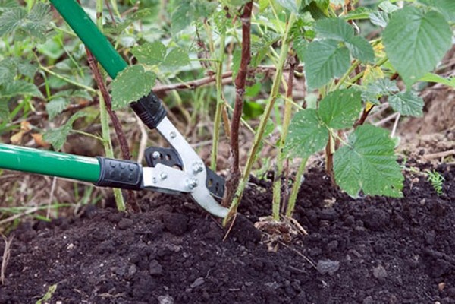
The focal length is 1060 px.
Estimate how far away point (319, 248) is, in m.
1.620
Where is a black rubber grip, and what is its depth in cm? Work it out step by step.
Pixel: (120, 174)
Opposite edges: (101, 170), (142, 178)
Size in pixels = sqrt((142 - 101)**2 + (178 - 170)**2) = 42 px
Physical size ~ 6.0 cm
Depth = focal length * physical size / size in pixels = 1060 * 6.0 / 42 = 151.4 cm
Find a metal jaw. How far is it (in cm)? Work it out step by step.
Pixel: (183, 175)
Opposite edges: (156, 126), (219, 216)
Size in pixels = sqrt((219 - 156)**2 + (216 - 126)**2) = 110 px
Physical size ~ 16.8 cm
Depth = focal length * physical size / size in pixels = 1060 * 16.8 / 110 = 161.9 cm
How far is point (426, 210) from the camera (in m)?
1.694
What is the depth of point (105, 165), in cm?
150.4
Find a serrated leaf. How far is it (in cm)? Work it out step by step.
Pixel: (416, 42)
Opposite edges: (403, 78), (428, 11)
Size in pixels = sqrt((428 - 403)**2 + (78 - 11)**2) = 72 px
Physical size ~ 8.6 cm
Depth = focal length * physical size / size in pixels = 1060 * 8.6 / 72 = 126.6 cm
